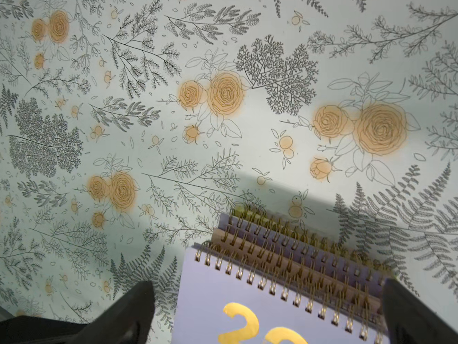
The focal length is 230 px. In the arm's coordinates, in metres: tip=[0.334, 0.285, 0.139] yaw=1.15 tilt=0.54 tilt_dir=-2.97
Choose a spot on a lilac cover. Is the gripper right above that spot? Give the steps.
Lilac cover: at (208, 289)
Going straight down, the gripper lands at: (308, 217)
Error right in the picture: about -0.064 m
Error up in the picture: about -0.041 m
Picture right, in the arm's axes = (cos(yaw), sin(yaw)) = (cos(1.15), sin(1.15)) = (0.408, 0.913)
Picture up, in the arm's axes = (-sin(yaw), cos(yaw)) = (-0.913, 0.408)
Move = error right * picture right + error up * picture up = -0.064 * (0.408, 0.913) + (-0.041) * (-0.913, 0.408) = (0.011, -0.075) m
Target = tip + move = (0.334, 0.285) + (0.011, -0.075) = (0.345, 0.210) m
Length of the move = sqrt(0.011^2 + (-0.075)^2) = 0.076 m
Lined up (within 0.02 m)? 0.076 >= 0.02, so no
